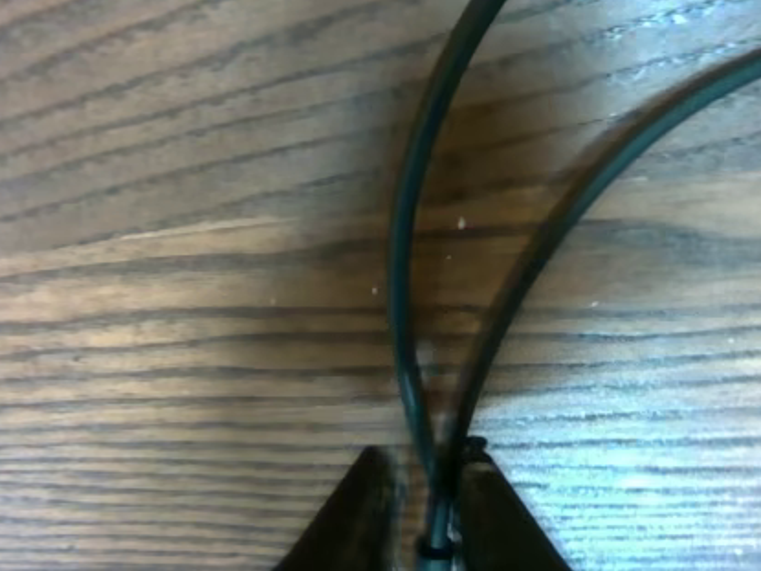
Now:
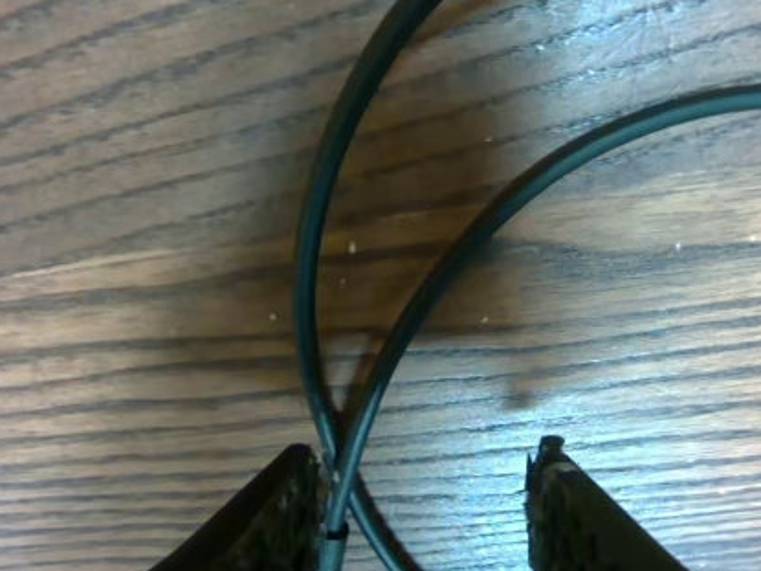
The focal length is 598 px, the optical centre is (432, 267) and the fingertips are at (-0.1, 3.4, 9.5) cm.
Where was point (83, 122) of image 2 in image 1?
[199, 85]
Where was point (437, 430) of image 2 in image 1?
[534, 416]
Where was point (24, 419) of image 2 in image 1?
[123, 380]
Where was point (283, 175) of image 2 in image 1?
[394, 145]
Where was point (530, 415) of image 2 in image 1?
[634, 407]
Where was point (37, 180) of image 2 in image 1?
[151, 143]
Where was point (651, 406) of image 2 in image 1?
out of view
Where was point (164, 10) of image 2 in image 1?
out of view
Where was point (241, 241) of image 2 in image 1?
[348, 212]
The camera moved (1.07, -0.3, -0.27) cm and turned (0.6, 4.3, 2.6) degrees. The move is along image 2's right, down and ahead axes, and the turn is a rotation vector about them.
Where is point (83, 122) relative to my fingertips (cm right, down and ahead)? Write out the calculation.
Same point in image 1: (199, 85)
Lens distortion: small
Corrected for the turn = (199, 85) rotated by (-0.6, -4.3, -2.6) degrees = (138, 98)
Shift in x = 138 − 83 = 55 px
Pixels from centre = 138 − 432 = -294 px
Depth = (focal length × move right − pixels from centre × move ahead) ÷ shift = (598 × 1.07 − (-294) × (-0.27)) ÷ 55 = (639.86 − 79.38) ÷ 55 = 560.48 ÷ 55 = 10.2 cm
Right of the camera = (x − centre x) × depth ÷ focal length = (83 − 432) × 10.2 ÷ 598 = -6.0 cm
Down from the camera = (y − centre y) × depth ÷ focal length = (122 − 267) × 10.2 ÷ 598 = -2.5 cm
Offset = (right, down, depth) − fingertips = (-6.0, -2.5, 10.2) − (-0.1, 3.4, 9.5) = (-5.9, -5.9, 0.7) cm
Between the fingers? no
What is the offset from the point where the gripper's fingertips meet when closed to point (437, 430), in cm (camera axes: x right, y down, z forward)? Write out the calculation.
Same point in image 1: (534, 416)
Lens distortion: small
Corrected for the turn = (534, 416) rotated by (-0.6, -4.3, -2.6) degrees = (495, 417)
Shift in x = 495 − 437 = 58 px
Pixels from centre = 495 − 432 = 63 px
Depth = (focal length × move right − pixels from centre × move ahead) ÷ shift = (598 × 1.07 − 63 × (-0.27)) ÷ 58 = (639.86 − (-17.01)) ÷ 58 = 656.87 ÷ 58 = 11.3 cm
Right of the camera = (x − centre x) × depth ÷ focal length = (437 − 432) × 11.3 ÷ 598 = 0.1 cm
Down from the camera = (y − centre y) × depth ÷ focal length = (430 − 267) × 11.3 ÷ 598 = 3.1 cm
Offset = (right, down, depth) − fingertips = (0.1, 3.1, 11.3) − (-0.1, 3.4, 9.5) = (0.2, -0.3, 1.8) cm
Between the fingers? no
